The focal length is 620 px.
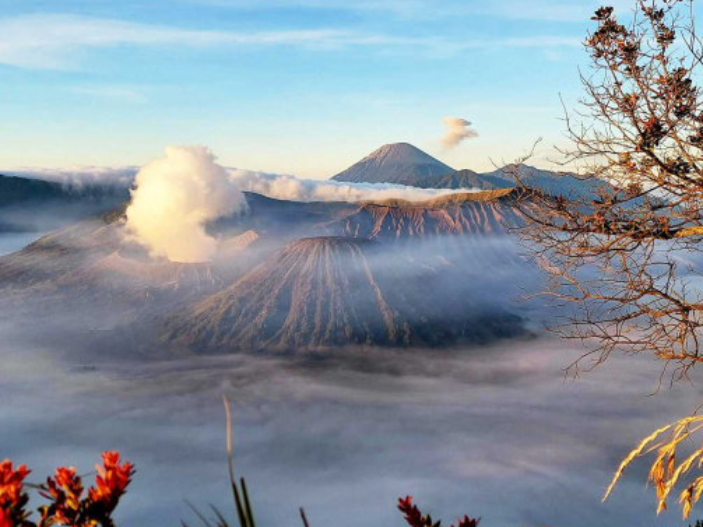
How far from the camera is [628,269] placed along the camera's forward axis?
22.0ft

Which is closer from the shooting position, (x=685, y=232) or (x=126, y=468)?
(x=126, y=468)

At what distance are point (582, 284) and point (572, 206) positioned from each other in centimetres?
91

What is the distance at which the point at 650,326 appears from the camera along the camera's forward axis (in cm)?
659

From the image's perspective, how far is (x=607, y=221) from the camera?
6573mm

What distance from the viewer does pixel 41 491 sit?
128cm

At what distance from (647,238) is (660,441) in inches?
178

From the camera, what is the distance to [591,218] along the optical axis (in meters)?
6.75

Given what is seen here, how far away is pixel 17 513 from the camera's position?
3.86 feet

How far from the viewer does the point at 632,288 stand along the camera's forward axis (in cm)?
664

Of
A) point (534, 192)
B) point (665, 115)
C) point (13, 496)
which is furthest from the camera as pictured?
point (534, 192)

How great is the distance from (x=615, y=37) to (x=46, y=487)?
21.8 feet

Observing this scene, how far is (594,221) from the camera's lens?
671cm

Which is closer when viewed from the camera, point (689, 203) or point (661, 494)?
point (661, 494)

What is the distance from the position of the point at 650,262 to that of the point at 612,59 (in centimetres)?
219

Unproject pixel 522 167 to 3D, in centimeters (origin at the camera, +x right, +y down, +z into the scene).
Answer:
(208, -118, 751)

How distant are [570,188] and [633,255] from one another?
113cm

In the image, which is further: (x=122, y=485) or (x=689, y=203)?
(x=689, y=203)

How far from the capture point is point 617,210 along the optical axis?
260 inches

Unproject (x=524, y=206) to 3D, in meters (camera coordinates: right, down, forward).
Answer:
(2.37, -0.79, 8.46)

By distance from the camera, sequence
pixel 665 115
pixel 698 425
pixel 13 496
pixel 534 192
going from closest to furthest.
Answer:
pixel 13 496, pixel 698 425, pixel 665 115, pixel 534 192

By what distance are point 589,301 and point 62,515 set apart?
25.0 feet

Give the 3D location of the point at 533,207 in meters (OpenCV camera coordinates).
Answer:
(2.28, -0.71, 7.75)
